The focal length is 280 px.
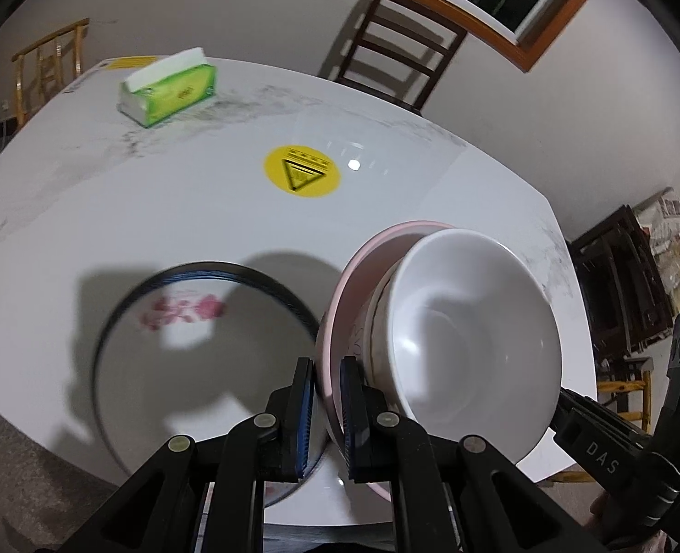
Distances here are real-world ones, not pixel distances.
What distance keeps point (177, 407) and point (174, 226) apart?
17.4 centimetres

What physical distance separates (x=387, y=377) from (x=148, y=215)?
28.1 centimetres

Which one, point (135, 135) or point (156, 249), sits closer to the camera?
point (156, 249)

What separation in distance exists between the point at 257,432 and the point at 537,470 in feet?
1.458

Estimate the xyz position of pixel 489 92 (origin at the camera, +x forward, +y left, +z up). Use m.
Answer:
(0.915, -0.659, 0.812)

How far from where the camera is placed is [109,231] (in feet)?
0.712

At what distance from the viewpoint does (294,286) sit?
264 millimetres

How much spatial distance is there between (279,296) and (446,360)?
138 millimetres

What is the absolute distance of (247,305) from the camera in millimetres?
212

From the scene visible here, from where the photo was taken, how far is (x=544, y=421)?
102mm

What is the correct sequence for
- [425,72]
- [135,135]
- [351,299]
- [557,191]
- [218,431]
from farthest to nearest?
[557,191]
[425,72]
[135,135]
[218,431]
[351,299]

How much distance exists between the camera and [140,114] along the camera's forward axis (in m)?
0.274

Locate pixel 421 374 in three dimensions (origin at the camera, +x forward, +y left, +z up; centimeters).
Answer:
(15.3, -4.8, -5.7)

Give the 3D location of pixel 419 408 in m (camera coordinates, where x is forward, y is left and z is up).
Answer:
(0.144, -0.046, -0.074)

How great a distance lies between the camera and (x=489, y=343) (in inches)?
6.01

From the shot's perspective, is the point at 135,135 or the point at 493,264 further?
the point at 135,135

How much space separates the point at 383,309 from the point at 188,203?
0.254m

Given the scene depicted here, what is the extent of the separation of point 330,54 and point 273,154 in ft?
2.896

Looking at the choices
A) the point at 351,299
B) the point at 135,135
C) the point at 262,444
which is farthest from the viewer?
the point at 135,135

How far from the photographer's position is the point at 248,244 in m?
0.267

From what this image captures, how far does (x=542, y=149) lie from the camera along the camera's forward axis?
110.6cm

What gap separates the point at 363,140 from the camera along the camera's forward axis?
16.49 inches
